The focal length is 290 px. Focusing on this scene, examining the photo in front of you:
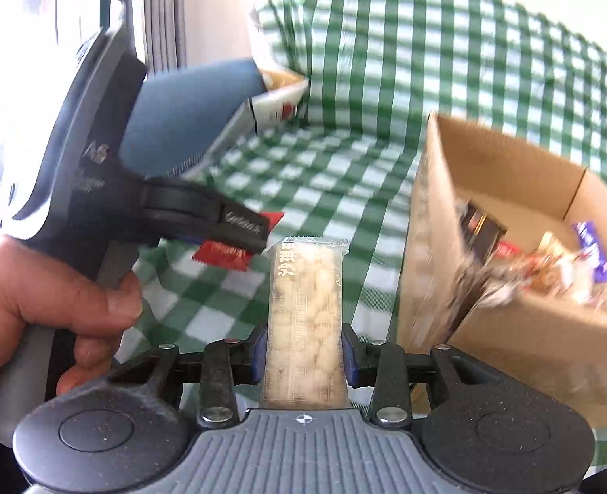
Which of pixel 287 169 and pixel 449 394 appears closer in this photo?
pixel 449 394

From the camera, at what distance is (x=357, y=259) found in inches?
12.13

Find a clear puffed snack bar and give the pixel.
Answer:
[305, 310]

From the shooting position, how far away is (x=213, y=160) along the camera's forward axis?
45.3cm

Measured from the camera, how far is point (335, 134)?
2.017ft

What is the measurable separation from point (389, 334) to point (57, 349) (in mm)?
233

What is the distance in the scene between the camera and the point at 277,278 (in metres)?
0.137

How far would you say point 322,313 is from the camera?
125mm

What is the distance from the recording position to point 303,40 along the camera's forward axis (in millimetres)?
530

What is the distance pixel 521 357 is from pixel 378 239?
0.232 m

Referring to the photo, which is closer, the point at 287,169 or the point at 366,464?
the point at 366,464

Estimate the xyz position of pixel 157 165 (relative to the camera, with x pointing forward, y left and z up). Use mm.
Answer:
(347, 191, 109)

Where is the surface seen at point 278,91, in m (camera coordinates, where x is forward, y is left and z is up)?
(0.497, 0.046, 0.289)

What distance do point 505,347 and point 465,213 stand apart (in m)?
0.200

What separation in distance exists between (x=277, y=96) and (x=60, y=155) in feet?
1.625

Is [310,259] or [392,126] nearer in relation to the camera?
[310,259]

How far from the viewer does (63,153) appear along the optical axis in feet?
0.226

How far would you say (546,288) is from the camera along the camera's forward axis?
0.201m

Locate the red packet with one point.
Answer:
[225, 253]
